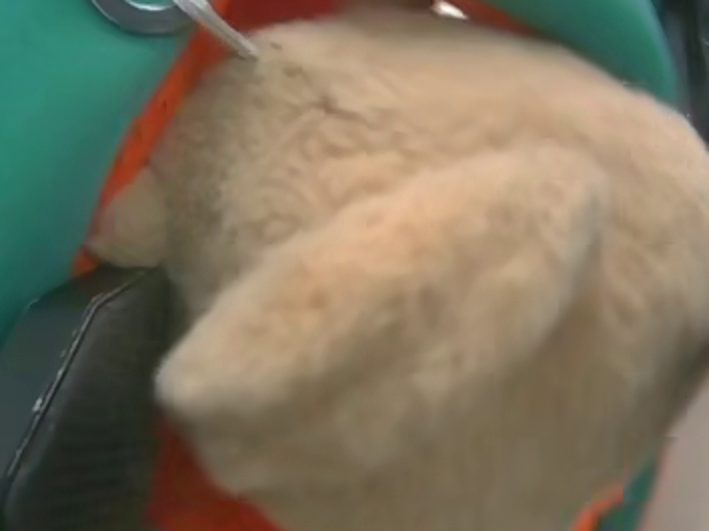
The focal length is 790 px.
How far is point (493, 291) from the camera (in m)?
0.07
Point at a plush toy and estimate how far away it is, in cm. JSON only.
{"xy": [449, 251], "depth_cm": 6.9}
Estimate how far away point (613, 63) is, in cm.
10.4
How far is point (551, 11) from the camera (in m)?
0.10
